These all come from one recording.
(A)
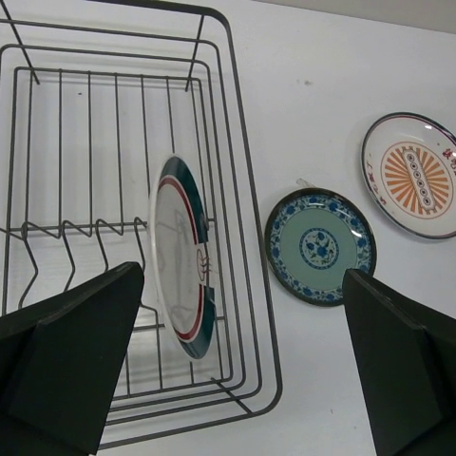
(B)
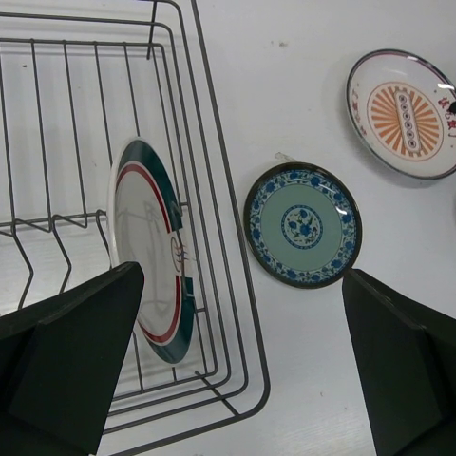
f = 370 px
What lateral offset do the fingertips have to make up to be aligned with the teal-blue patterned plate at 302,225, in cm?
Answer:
6.0 cm right
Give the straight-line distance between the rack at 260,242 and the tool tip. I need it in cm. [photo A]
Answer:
30.1 cm
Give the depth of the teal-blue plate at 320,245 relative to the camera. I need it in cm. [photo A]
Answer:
47.3 cm
